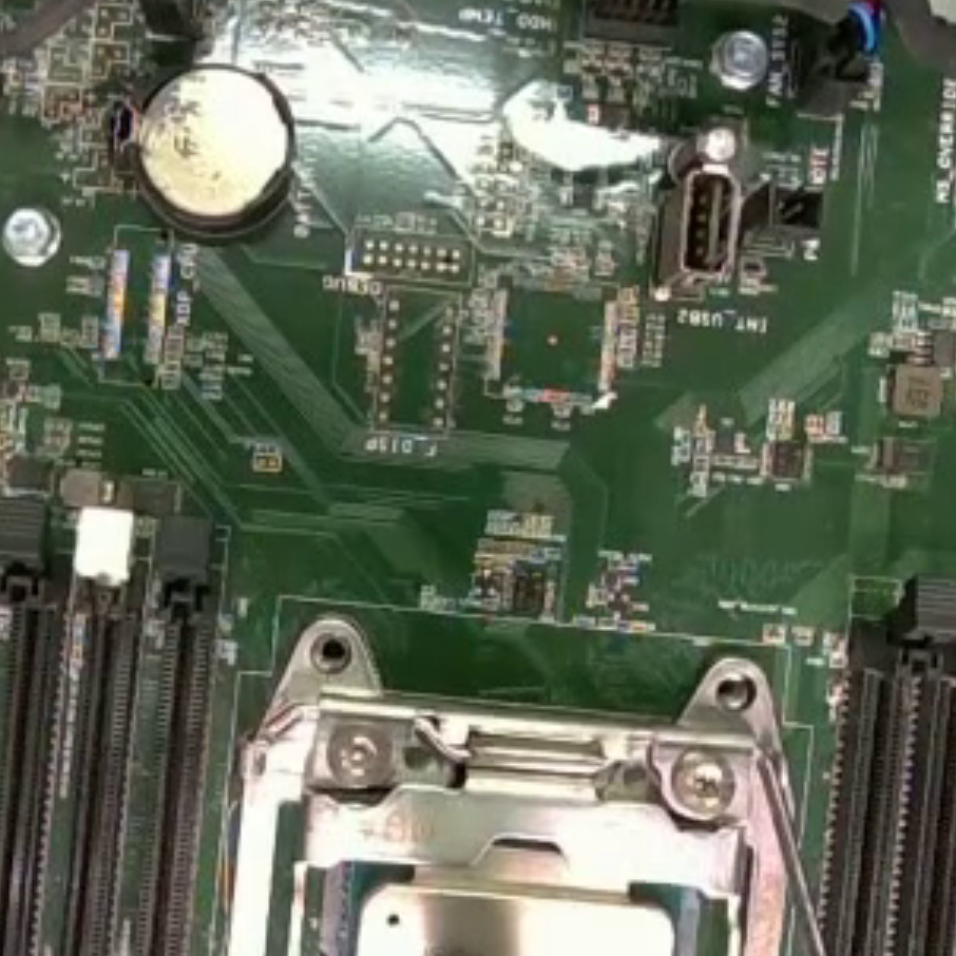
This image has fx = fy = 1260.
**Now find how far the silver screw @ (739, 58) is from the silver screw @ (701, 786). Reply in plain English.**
Best guess: 10.0 cm.

